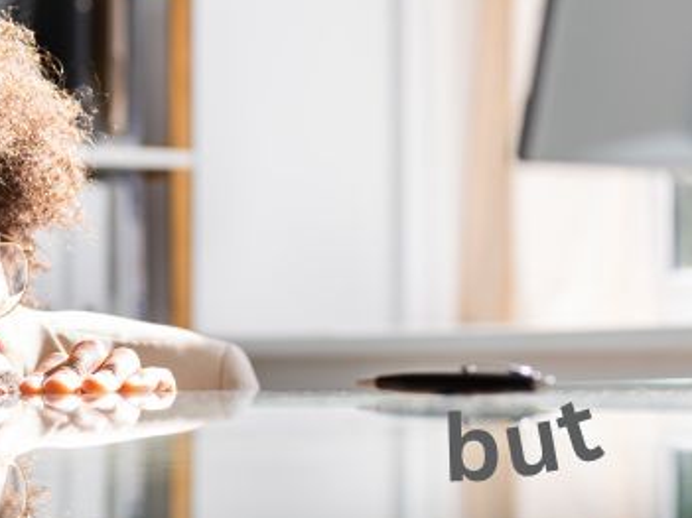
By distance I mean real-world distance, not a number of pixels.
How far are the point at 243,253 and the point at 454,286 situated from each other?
1.50 ft

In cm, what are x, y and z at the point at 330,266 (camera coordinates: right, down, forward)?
(-3, 2, 337)

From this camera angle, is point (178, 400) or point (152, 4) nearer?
point (178, 400)

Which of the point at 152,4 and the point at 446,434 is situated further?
the point at 152,4

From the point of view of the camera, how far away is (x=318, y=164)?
336 centimetres

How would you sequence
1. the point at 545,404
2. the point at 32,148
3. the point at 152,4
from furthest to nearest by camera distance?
1. the point at 152,4
2. the point at 32,148
3. the point at 545,404

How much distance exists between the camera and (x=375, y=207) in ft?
11.2

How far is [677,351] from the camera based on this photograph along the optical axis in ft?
7.53

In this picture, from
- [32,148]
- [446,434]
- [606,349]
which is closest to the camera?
[446,434]

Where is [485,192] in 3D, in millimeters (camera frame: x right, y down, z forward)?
(280, -134, 3420)

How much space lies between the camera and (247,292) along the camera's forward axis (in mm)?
3273

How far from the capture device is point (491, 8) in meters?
3.40

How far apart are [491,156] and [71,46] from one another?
941 mm

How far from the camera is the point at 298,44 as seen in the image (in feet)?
10.9

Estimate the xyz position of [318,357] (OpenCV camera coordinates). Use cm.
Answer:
(-4, 15, 251)

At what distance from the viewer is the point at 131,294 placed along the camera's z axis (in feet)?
9.73

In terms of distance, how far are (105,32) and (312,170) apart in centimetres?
58

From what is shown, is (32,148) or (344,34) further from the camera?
(344,34)

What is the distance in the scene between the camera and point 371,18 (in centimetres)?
342

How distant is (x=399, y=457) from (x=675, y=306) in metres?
3.07

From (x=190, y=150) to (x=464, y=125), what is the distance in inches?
25.4

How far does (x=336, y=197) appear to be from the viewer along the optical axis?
3375 millimetres

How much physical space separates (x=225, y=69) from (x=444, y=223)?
0.56m
